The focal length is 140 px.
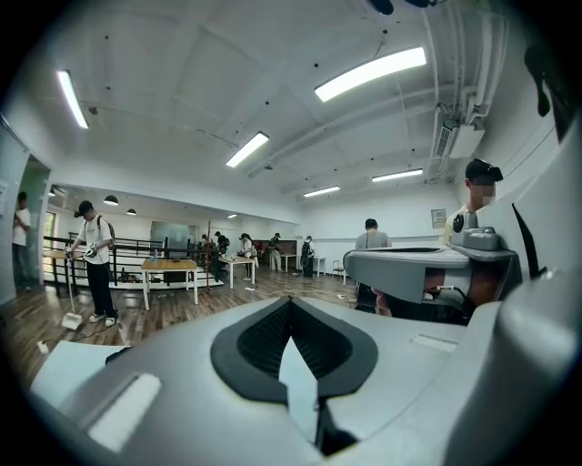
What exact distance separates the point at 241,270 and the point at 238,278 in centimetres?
118.8

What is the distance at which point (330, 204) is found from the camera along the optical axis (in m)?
5.164

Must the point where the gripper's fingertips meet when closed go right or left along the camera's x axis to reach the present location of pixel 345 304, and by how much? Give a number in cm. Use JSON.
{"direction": "right", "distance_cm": 112.6}

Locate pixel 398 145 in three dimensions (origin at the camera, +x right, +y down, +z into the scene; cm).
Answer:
(243.5, -191.3, 230.5)

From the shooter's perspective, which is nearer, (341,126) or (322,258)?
(341,126)

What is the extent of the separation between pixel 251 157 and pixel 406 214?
4.921m

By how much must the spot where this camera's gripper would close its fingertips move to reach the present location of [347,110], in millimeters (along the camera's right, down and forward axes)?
(1003, -2157, 1738)

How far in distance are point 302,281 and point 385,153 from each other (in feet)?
14.153

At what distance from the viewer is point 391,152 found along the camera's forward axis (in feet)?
8.494

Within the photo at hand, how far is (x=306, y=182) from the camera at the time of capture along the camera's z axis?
445.6cm

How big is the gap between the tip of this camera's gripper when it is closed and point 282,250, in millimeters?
6496

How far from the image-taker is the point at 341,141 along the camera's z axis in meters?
2.618

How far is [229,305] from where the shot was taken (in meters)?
2.329

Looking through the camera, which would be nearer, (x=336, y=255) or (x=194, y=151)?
(x=194, y=151)

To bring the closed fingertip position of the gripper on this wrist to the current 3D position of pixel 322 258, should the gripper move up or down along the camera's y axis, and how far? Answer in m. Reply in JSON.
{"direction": "down", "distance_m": 1.043}

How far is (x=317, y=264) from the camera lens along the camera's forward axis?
5128 millimetres

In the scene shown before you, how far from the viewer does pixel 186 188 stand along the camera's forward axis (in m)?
2.896

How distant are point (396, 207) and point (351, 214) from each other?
1551 mm

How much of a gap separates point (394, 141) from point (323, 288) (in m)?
4.043

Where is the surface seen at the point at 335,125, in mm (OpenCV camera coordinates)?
(850, -1993, 2156)

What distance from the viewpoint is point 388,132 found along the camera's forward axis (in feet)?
6.819

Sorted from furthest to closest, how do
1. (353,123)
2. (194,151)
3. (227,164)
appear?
(194,151), (227,164), (353,123)

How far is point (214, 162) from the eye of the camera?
133.26 inches

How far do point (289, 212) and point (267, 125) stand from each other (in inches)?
137.53

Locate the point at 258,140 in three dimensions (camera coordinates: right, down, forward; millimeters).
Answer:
(-481, -1373, 1854)

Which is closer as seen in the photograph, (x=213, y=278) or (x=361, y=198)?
(x=213, y=278)

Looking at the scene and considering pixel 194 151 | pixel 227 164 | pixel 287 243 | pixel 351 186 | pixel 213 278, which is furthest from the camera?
pixel 287 243
